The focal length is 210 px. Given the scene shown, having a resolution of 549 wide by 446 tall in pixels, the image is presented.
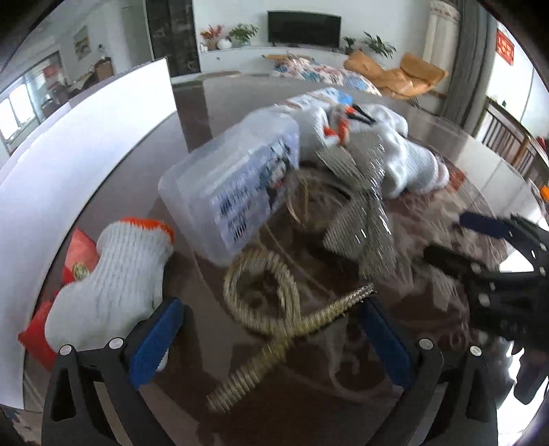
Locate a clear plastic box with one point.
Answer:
[233,185]

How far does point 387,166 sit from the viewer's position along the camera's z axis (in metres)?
0.131

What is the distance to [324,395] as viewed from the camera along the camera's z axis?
3.44 inches

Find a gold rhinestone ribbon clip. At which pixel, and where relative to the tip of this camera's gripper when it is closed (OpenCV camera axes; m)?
[275, 309], offset (0.004, 0.006, -0.015)

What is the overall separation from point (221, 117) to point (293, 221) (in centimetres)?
20.2

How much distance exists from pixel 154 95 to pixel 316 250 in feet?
0.994

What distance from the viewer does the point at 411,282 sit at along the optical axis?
0.121m

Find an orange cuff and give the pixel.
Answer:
(150, 224)

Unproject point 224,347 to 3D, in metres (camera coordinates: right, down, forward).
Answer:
(-0.024, 0.060, 0.103)

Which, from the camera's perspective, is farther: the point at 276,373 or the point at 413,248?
the point at 413,248

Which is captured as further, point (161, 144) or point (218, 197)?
point (161, 144)

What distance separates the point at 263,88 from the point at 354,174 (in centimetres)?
34.3

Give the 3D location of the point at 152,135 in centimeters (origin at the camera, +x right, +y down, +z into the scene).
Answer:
(-16.4, -14.6, 24.0)

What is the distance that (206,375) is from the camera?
94 millimetres

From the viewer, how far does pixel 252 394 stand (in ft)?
0.291

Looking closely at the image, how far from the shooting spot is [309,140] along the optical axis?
0.148 meters

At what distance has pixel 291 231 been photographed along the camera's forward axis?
145mm

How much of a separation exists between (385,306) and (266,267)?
8.1 centimetres

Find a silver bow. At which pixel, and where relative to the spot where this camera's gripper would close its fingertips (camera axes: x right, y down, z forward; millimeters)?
(364, 213), offset (48, -47, -33)

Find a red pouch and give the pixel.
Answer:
[77, 254]

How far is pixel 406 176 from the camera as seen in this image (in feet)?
0.479

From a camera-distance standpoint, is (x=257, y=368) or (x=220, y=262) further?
(x=220, y=262)
